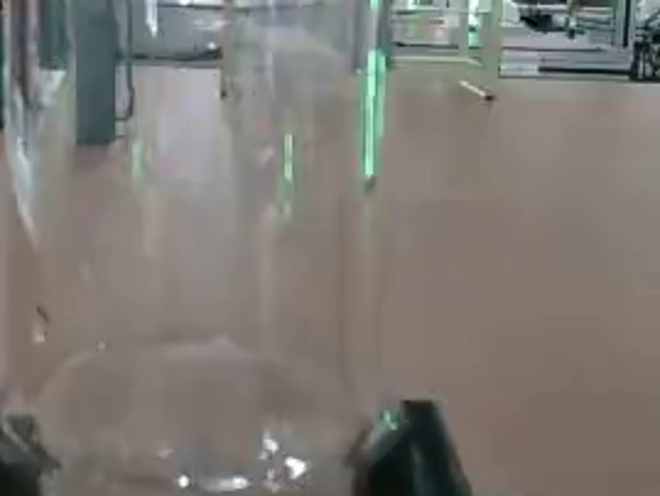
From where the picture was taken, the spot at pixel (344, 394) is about 4.7 in away.
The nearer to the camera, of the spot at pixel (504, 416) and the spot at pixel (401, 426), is the spot at pixel (401, 426).
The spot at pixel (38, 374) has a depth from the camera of 4.5 in.
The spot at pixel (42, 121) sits 4.1 in from the camera.
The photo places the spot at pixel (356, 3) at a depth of 4.1 in.
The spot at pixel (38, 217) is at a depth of 4.2 in.
